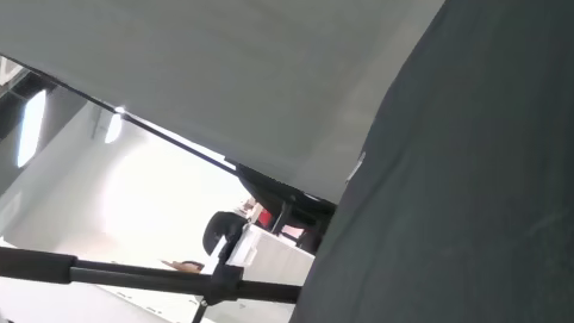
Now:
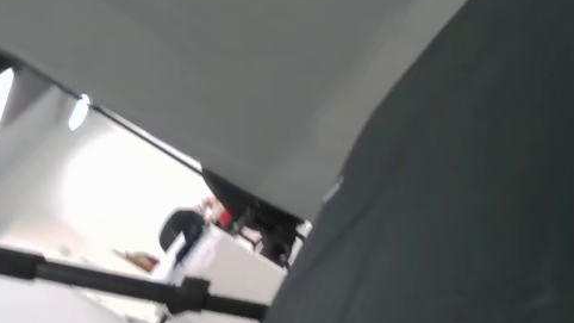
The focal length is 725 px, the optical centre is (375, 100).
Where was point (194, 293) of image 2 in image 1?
[228, 281]
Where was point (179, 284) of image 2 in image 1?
[212, 272]
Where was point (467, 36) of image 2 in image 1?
out of view
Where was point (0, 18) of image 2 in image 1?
[23, 37]
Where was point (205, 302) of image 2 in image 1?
[239, 288]
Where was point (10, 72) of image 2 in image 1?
[43, 93]
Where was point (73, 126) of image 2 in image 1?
[109, 140]
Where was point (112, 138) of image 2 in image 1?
[149, 148]
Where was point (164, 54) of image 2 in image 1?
[185, 56]
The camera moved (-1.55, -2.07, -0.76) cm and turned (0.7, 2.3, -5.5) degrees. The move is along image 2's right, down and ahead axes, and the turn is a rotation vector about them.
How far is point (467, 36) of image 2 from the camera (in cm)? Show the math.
Match in image 1: out of view, so can't triangulate
Depth by eye: about 70.8 cm
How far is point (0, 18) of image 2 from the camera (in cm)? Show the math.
Match in image 1: (23, 37)
Lens distortion: small
With the camera's turn undone = (23, 37) rotated by (-0.7, -2.3, 5.5) degrees = (-6, 9)
Parallax in y = 9 - 18 = -9 px, too small to triangulate
Depth by eye: about 191.0 cm
